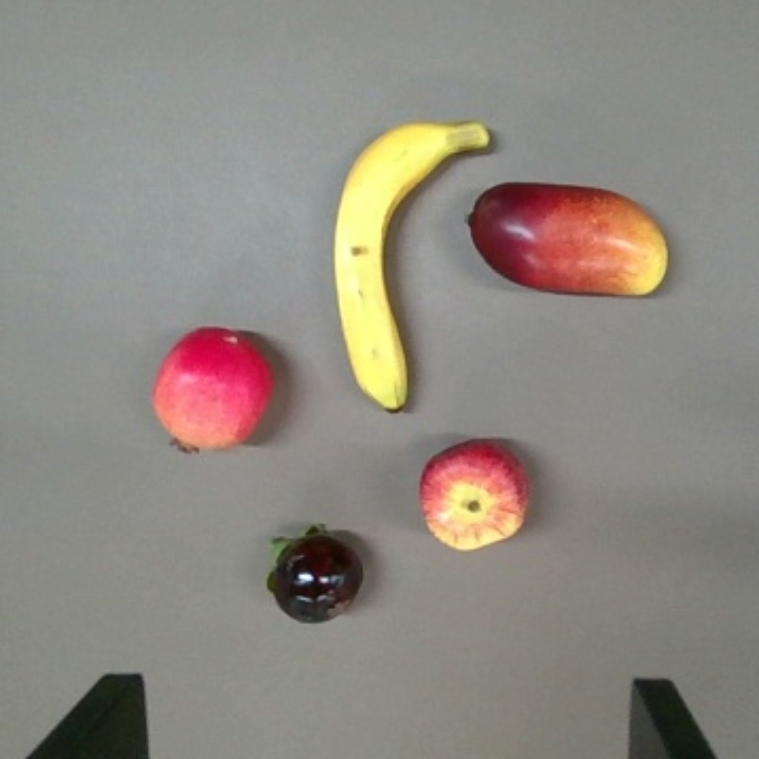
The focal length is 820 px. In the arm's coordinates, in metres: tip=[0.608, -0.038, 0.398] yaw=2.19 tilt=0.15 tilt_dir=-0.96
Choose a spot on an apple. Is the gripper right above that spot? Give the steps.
Apple: at (475, 497)
Going straight down, the gripper lands at: (506, 460)
Error right in the picture ≈ -0.018 m
Error up in the picture ≈ -0.022 m
Picture right, in the arm's axes = (cos(yaw), sin(yaw)) = (cos(2.19), sin(2.19)) = (-0.580, 0.814)
Picture up, in the arm's axes = (-sin(yaw), cos(yaw)) = (-0.814, -0.580)
Move = error right × picture right + error up × picture up = -0.018 × (-0.580, 0.814) + (-0.022) × (-0.814, -0.580) = (0.028, -0.002) m
Target = tip + move = (0.608, -0.038) + (0.028, -0.002) = (0.636, -0.040) m
Length of the move = √(0.028² + (-0.002)²) = 0.028 m
Lined up (within 0.02 m)? 0.028 ≥ 0.02, so no
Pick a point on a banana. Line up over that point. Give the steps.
Banana: at (374, 263)
Going straight down, the gripper lands at: (506, 460)
Error right in the picture ≈ -0.083 m
Error up in the picture ≈ 0.123 m
Picture right, in the arm's axes = (cos(yaw), sin(yaw)) = (cos(2.19), sin(2.19)) = (-0.580, 0.814)
Picture up, in the arm's axes = (-sin(yaw), cos(yaw)) = (-0.814, -0.580)
Move = error right × picture right + error up × picture up = -0.083 × (-0.580, 0.814) + 0.123 × (-0.814, -0.580) = (-0.052, -0.139) m
Target = tip + move = (0.608, -0.038) + (-0.052, -0.139) = (0.556, -0.177) m
Length of the move = √((-0.052)² + (-0.139)²) = 0.148 m
Lined up before the move (within 0.02 m)? 0.148 ≥ 0.02, so no
